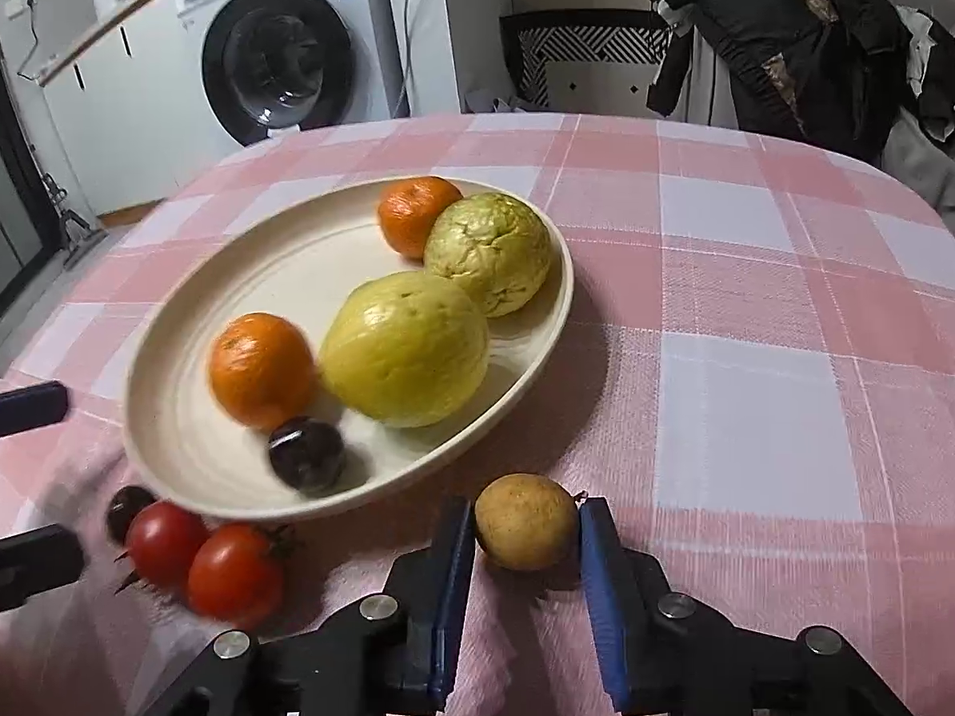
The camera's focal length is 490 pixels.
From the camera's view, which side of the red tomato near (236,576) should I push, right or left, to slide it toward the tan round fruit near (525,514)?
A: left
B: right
A
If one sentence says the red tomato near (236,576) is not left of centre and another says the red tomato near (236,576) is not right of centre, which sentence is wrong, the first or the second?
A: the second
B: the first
B
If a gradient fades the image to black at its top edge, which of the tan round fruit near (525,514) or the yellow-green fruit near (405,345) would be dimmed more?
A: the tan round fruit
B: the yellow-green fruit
B
